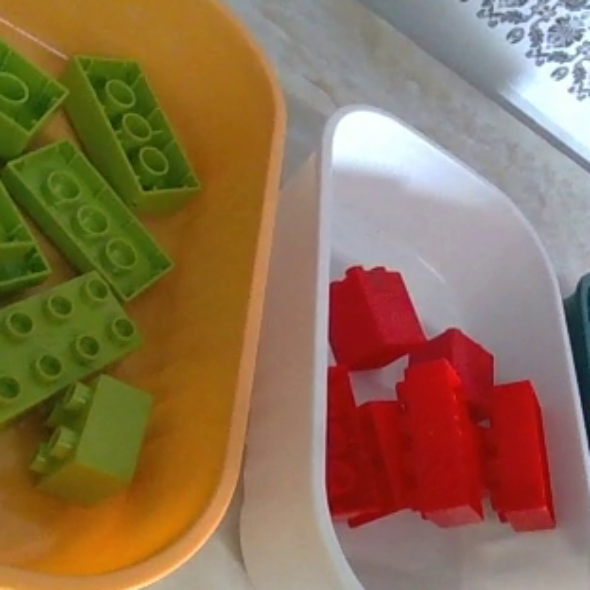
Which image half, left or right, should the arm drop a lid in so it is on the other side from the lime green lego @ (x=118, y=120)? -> right
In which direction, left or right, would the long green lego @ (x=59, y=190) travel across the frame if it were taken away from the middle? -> left
